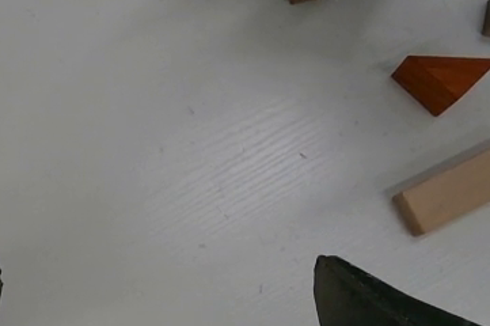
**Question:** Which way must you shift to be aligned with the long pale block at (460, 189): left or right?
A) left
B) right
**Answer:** B

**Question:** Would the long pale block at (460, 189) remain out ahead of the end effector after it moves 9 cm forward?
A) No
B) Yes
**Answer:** B

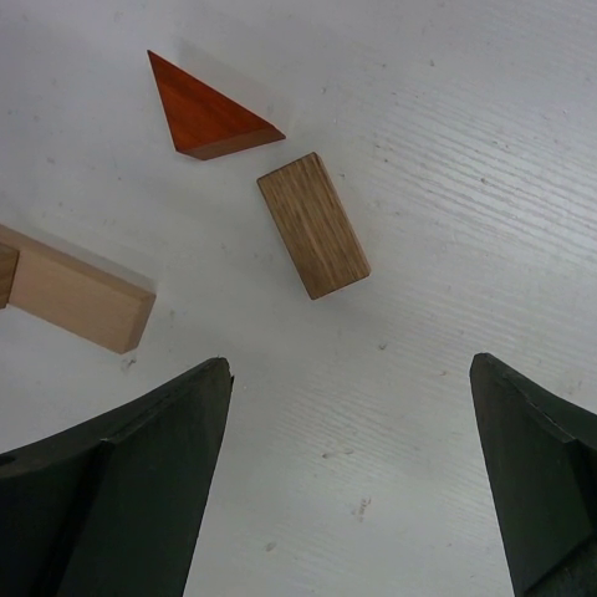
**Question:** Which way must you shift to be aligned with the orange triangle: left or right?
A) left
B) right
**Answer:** A

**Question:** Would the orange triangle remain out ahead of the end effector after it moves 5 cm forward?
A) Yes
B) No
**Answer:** A

